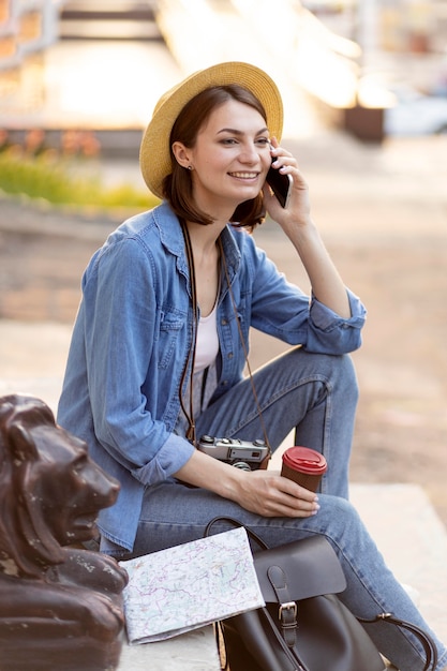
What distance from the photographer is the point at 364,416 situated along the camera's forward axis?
9012 mm

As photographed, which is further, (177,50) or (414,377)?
(177,50)

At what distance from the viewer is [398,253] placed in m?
15.0

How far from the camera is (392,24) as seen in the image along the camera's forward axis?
53772mm

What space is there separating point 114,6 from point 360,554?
39.2 meters

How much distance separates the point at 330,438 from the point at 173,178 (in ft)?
2.83

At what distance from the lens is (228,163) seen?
4.49 meters

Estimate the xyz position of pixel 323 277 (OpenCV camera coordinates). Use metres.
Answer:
(0.27, -0.16, 4.95)

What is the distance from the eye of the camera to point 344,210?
1778cm

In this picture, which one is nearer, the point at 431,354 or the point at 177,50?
the point at 431,354

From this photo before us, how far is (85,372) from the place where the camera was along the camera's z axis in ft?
14.7

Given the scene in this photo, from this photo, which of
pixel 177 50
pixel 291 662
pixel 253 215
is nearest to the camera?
pixel 291 662

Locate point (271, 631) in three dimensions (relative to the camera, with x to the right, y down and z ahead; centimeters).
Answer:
(11, 66, 399)

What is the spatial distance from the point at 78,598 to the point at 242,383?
1.73 meters

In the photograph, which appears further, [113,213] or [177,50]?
[177,50]

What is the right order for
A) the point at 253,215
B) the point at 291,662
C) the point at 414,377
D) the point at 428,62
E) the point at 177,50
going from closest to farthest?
the point at 291,662, the point at 253,215, the point at 414,377, the point at 177,50, the point at 428,62

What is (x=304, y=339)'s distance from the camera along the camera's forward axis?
16.6ft

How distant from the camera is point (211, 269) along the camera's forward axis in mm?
4806

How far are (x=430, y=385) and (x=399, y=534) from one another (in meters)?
3.80

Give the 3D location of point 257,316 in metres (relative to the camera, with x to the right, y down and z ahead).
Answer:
(0.10, -0.06, 5.33)

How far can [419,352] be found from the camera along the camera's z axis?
1086 cm

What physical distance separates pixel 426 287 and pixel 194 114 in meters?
8.91

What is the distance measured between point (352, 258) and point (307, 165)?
7.56 m
